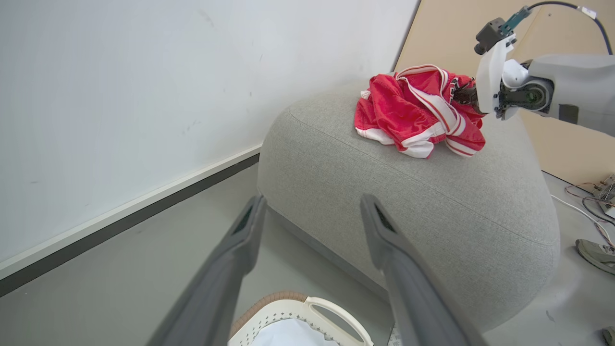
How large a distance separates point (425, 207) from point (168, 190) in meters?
0.579

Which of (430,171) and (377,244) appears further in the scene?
(430,171)

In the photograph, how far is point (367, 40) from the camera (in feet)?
3.500

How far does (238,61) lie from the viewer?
0.571 meters

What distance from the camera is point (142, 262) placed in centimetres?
50.1

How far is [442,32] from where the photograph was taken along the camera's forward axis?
1179 mm

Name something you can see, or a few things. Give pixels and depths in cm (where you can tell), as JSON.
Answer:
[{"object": "red garments", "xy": [413, 110], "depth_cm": 37.5}, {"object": "shoe", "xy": [596, 255]}, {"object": "tan panel", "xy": [447, 38], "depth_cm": 118.1}]

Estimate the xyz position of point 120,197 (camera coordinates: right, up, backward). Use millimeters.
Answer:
(-412, -28, -499)

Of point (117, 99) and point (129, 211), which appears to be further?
point (129, 211)

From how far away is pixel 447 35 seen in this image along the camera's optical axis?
1174mm

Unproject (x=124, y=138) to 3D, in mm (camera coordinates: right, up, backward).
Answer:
(-360, 90, -447)

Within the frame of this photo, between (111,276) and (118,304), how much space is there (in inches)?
2.66

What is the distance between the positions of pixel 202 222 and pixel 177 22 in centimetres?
44.8

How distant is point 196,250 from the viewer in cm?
55.1

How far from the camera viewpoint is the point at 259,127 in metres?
0.772

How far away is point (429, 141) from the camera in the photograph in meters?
0.375

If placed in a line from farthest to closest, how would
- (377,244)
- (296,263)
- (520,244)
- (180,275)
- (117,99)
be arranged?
(296,263) → (180,275) → (117,99) → (520,244) → (377,244)

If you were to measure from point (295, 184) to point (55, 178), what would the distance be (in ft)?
1.383
